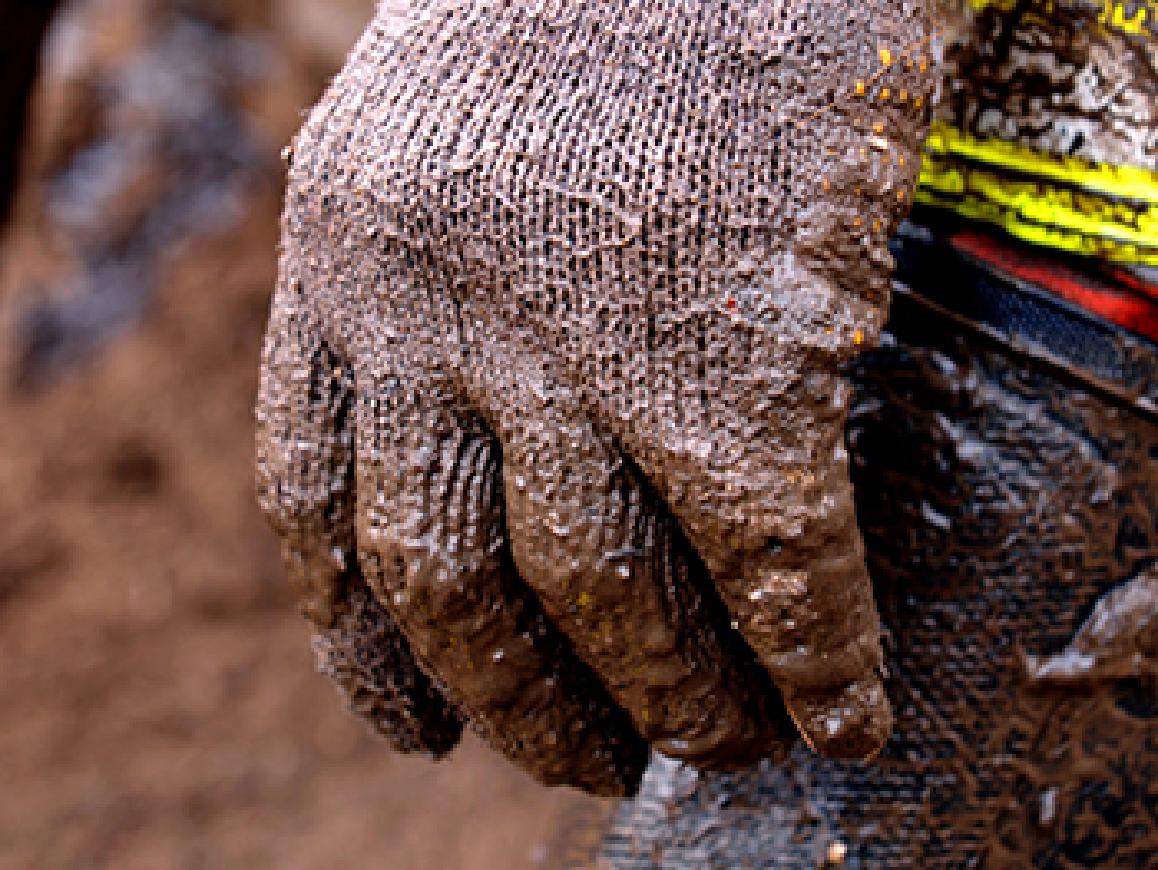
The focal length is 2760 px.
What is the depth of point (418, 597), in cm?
48.0
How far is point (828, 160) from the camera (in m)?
0.461
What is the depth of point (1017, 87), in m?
0.517
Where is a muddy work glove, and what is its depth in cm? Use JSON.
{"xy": [607, 282], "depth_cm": 46.2}
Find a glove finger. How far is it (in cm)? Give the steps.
Location: (329, 534)
Opposite edges: (286, 276), (401, 749)
Apparent span = √((401 − 286)² + (749 − 276)²) = 487 px
True span ≈ 8.9 cm
Depth = focal length × true span / apparent span = 2760 × 8.9 / 487 = 50.4 cm
